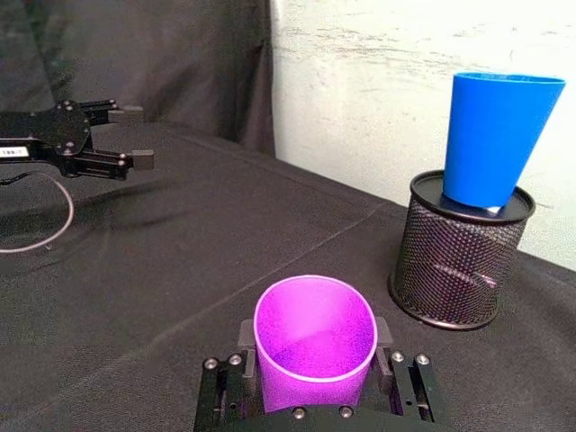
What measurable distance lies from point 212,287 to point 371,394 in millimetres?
155

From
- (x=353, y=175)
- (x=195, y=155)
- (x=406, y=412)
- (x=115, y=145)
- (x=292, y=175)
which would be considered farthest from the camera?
(x=353, y=175)

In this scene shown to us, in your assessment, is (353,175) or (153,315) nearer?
(153,315)

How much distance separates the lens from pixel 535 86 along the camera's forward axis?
0.194 metres

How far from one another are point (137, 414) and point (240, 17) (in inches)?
33.18

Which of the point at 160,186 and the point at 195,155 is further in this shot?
the point at 195,155

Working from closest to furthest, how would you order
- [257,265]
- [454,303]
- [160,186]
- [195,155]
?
[454,303], [257,265], [160,186], [195,155]

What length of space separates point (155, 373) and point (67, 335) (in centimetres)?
8.0

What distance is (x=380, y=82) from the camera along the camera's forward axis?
0.715 meters

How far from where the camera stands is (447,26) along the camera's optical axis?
58.7 centimetres

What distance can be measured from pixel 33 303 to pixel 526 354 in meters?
0.377

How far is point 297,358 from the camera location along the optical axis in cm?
17.9

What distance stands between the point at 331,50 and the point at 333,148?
0.218 metres

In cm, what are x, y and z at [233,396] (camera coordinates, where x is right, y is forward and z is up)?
(-1.9, 12.7, -6.5)

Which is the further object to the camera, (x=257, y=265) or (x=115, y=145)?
(x=115, y=145)

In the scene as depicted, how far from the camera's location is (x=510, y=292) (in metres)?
0.304

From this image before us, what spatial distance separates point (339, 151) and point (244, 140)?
253 mm

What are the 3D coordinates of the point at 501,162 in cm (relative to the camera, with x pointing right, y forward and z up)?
(13.4, 22.0, 3.4)

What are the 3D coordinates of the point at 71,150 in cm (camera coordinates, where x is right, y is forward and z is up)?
(-18.3, 29.9, 5.6)

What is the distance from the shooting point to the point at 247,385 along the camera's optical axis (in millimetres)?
138

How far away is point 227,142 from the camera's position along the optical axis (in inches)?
26.49

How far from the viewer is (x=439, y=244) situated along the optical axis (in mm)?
245

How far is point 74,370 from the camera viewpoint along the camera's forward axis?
0.755 ft
